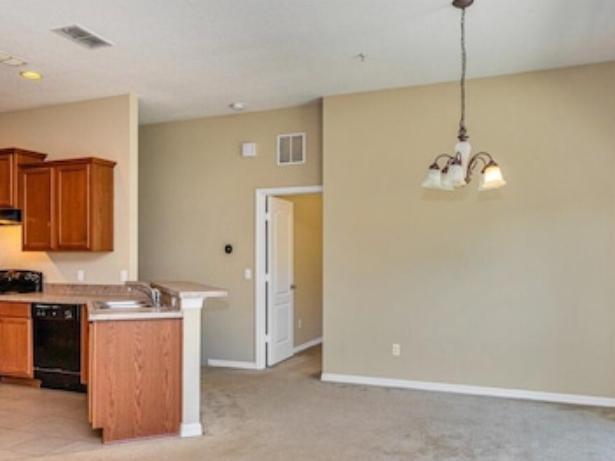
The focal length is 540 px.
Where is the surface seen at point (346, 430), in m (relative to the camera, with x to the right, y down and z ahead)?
(0.29, 1.51, 3.99)

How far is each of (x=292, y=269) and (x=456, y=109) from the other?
9.92 ft

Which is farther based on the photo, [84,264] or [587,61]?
[84,264]

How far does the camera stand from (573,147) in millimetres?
4859

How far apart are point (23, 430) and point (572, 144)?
513 centimetres

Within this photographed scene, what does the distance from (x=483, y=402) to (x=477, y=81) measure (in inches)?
118

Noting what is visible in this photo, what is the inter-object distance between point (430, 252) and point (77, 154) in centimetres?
390

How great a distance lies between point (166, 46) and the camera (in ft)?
14.6

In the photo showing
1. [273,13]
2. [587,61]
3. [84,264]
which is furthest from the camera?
[84,264]

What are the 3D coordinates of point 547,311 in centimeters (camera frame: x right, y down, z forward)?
(217, 74, 486)

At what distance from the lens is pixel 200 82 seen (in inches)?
211

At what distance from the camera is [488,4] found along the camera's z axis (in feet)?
12.2

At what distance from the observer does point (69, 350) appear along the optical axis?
521 centimetres

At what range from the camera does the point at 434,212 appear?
17.3ft

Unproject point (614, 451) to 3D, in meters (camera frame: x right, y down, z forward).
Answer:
(2.06, 1.49, 3.57)

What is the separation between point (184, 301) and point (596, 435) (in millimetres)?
3163

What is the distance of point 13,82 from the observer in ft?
17.3

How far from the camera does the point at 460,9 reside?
3776 mm

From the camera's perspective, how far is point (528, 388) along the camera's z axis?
16.0ft

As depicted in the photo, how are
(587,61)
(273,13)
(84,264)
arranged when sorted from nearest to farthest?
(273,13)
(587,61)
(84,264)

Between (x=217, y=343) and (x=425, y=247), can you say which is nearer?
(x=425, y=247)

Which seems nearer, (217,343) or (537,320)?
(537,320)

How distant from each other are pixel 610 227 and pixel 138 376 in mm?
4092
